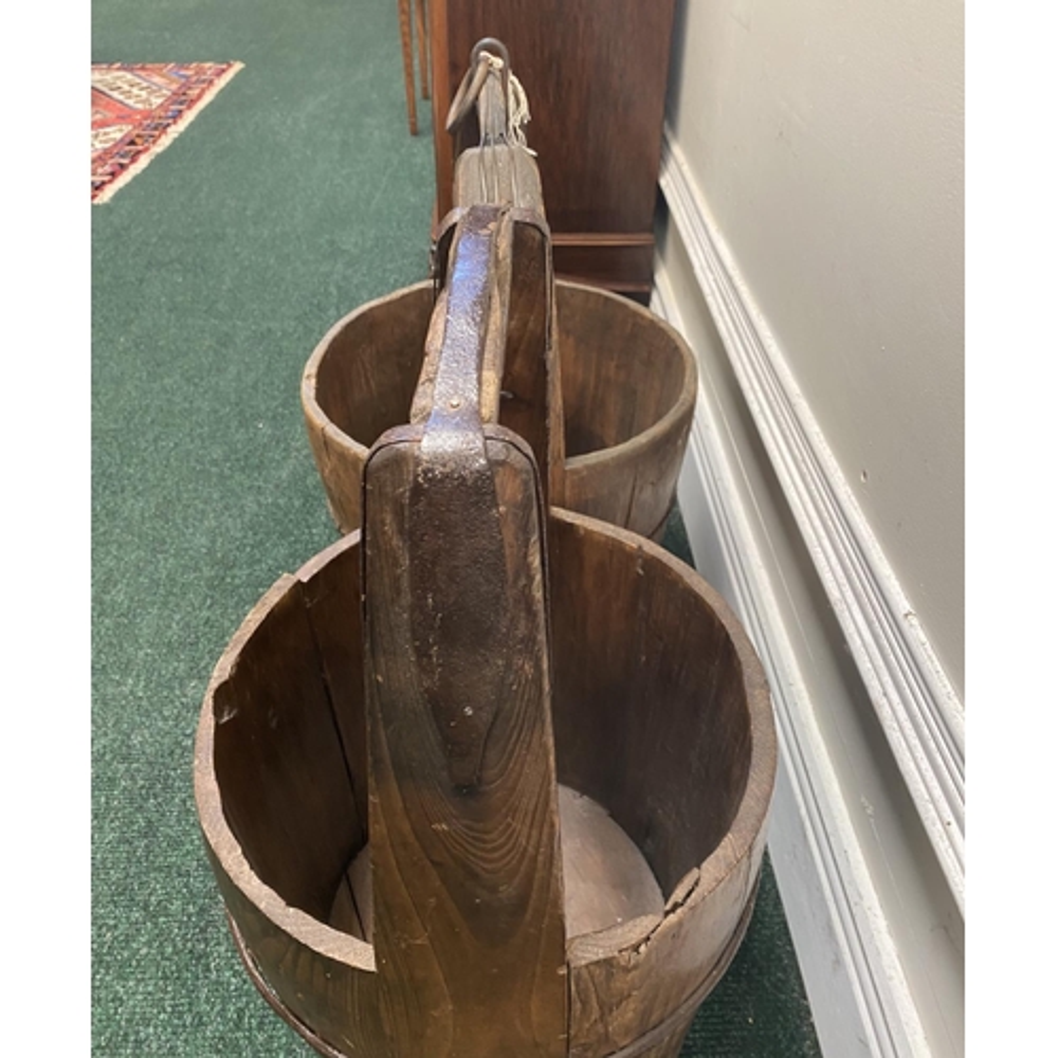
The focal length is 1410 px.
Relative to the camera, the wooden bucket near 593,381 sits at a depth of 114.9 cm.
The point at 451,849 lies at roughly 63.2 cm from the camera.
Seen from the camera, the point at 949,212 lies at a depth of 75.8 cm.
